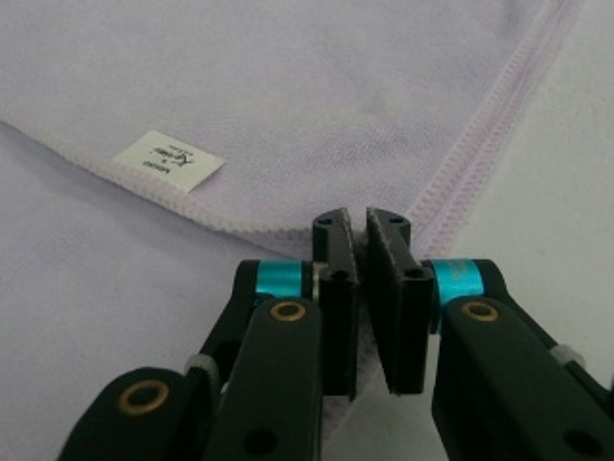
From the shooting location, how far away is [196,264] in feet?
0.339

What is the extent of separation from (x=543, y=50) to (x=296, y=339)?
0.522 ft

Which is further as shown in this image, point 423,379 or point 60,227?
point 60,227

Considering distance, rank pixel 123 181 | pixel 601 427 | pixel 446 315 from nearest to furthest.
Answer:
pixel 601 427, pixel 446 315, pixel 123 181

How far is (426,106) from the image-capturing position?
145 mm

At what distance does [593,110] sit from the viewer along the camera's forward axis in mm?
141

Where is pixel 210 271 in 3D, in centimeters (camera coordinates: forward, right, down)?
(10.2, -2.4, 1.0)

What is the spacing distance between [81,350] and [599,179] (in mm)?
156

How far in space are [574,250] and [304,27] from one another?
12.7 cm

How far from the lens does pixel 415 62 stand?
157 mm

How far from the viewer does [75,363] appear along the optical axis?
4.16 inches

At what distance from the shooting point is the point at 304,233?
104 mm

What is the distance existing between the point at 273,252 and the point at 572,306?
0.079 metres

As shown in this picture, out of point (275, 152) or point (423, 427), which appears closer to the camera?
point (423, 427)

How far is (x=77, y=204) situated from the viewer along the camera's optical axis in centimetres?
11.9

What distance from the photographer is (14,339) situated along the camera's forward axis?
0.110 meters

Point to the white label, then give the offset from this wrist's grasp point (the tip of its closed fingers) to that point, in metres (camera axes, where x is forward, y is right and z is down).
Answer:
(167, 162), offset (0.017, -0.054, -0.027)

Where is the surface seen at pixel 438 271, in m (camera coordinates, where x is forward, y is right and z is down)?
(0.077, 0.025, 0.008)
